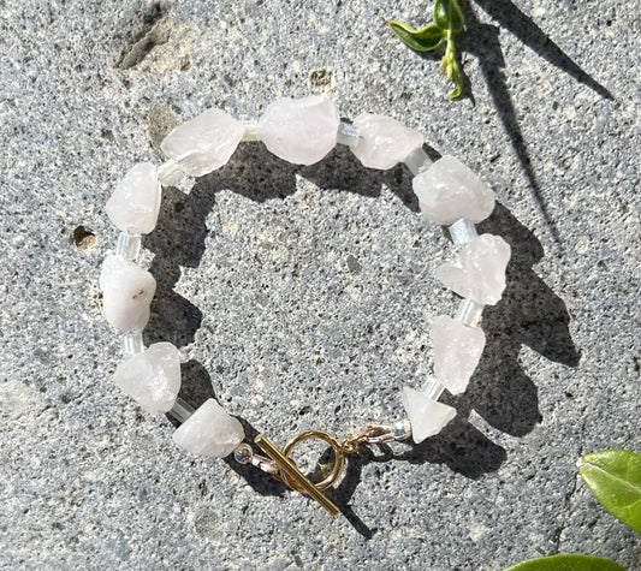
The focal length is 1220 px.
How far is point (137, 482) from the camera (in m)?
0.222
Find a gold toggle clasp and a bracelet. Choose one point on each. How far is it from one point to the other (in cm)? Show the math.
Gold toggle clasp: at (338, 463), depth ≈ 21.4 cm
Bracelet: at (302, 147), depth ≈ 20.5 cm
Gap across the image ≈ 5.5 cm
Depth gap = 21.4 - 20.5 = 0.9 cm
Straight-line distance = sqrt(gap across the image^2 + depth gap^2) = sqrt(5.5^2 + 0.9^2) = 5.6 cm
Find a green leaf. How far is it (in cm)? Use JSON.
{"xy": [616, 483], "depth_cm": 19.6}
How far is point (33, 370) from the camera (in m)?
0.222
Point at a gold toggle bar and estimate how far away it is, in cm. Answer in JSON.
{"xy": [295, 474], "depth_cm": 21.1}
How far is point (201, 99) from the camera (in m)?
0.213
